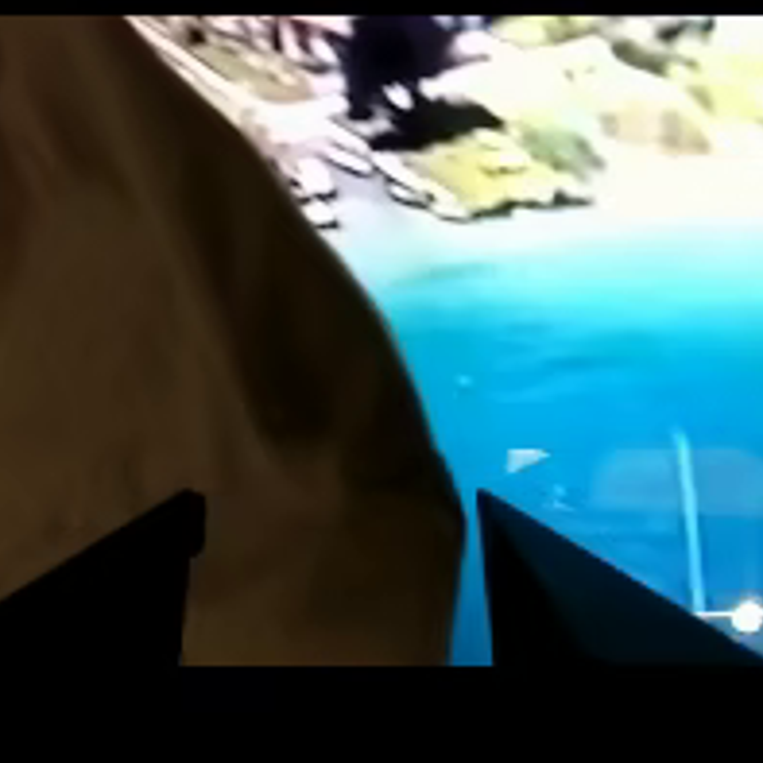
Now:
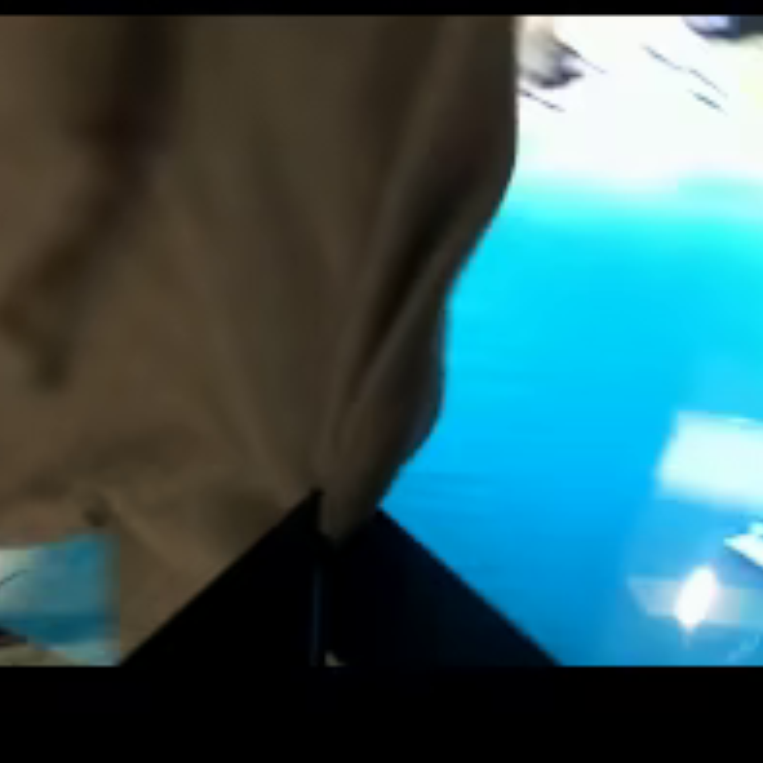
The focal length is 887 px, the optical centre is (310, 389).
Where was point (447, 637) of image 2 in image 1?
on the gripper
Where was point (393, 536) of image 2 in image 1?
on the gripper
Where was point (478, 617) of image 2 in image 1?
on the gripper
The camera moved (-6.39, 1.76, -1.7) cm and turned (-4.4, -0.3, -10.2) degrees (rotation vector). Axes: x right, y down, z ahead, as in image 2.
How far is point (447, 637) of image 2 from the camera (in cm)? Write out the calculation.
In image 1: it moves with the camera, so can't triangulate
Depth by eye ≈ 10.7 cm
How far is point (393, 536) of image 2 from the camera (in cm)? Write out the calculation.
In image 1: it moves with the camera, so can't triangulate
Depth by eye ≈ 14.2 cm
